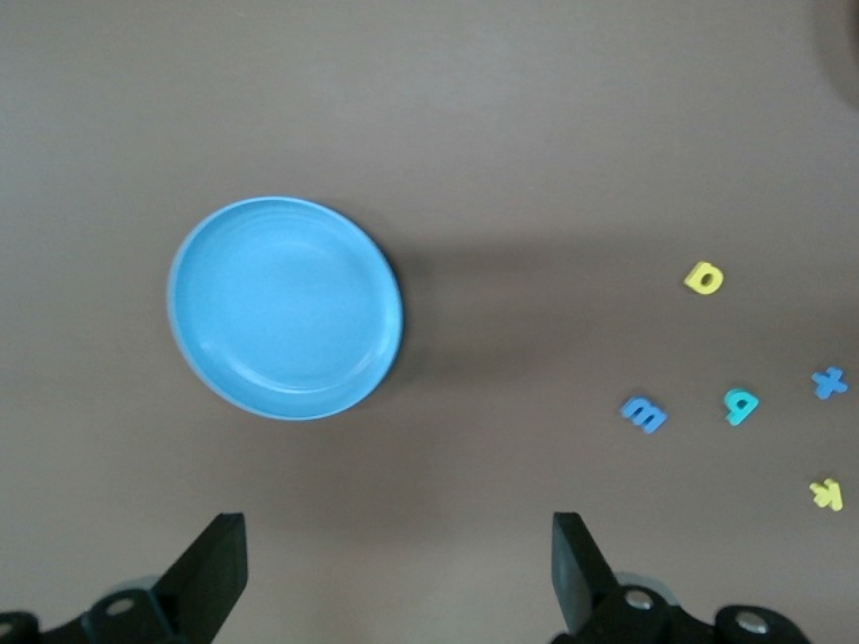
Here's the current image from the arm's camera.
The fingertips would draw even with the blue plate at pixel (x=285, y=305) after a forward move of 29.7 cm.
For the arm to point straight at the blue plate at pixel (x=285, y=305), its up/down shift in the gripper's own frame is 5.6 cm up.
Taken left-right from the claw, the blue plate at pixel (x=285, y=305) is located 12.0 cm left.
